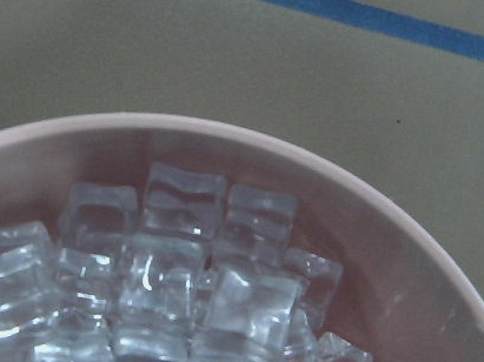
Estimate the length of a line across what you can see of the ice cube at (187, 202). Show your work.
Physical size: about 2.4 cm
Opposite edges: (145, 194), (221, 210)
Size in pixels = sqrt((221 - 145)^2 + (210 - 194)^2) = 78 px
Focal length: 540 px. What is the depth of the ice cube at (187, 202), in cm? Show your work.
Depth = focal length * physical size / size in pixels = 540 * 2.4 / 78 = 16.6 cm
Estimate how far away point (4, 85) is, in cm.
21.9
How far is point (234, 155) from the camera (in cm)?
13.8
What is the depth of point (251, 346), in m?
0.16
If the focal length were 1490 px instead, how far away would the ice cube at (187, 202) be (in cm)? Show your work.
Depth = focal length * physical size / size in pixels = 1490 * 2.4 / 78 = 45.8 cm
